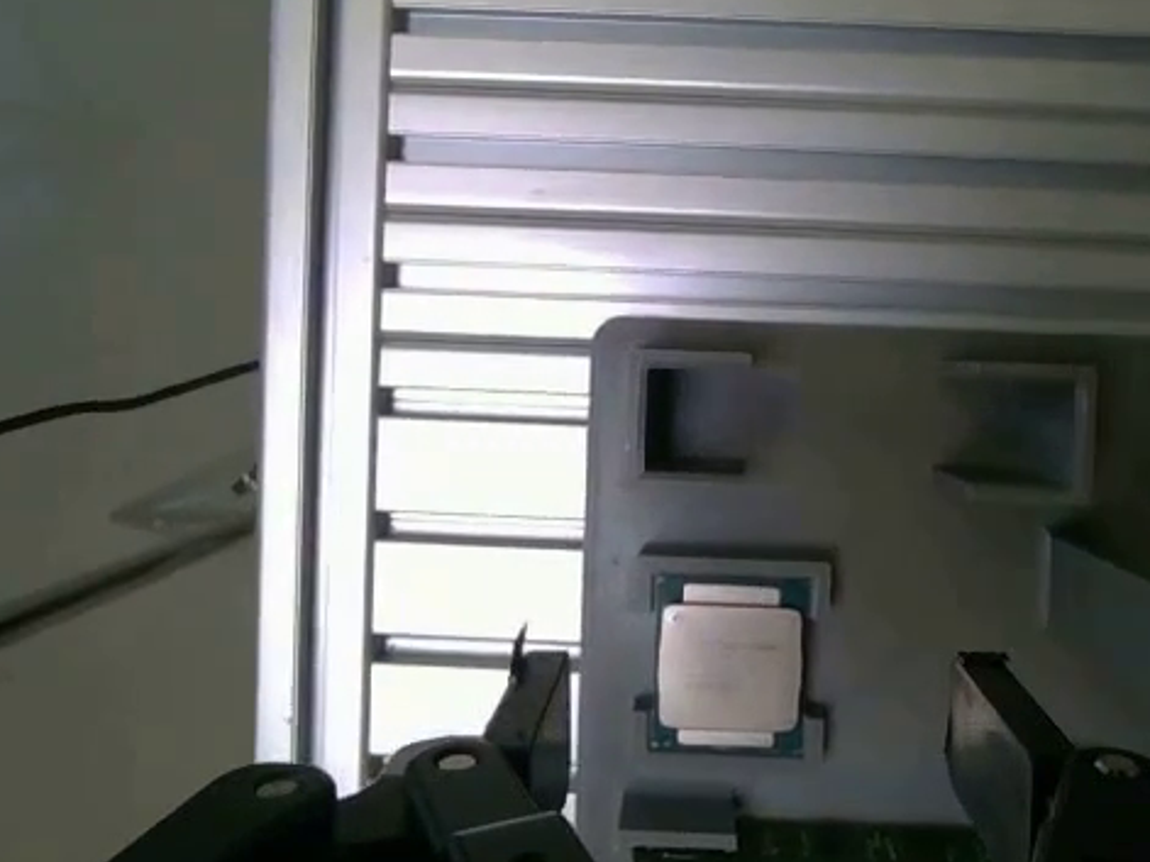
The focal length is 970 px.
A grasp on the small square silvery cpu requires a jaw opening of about 4.3 cm.
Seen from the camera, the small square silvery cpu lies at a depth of 28.5 cm.
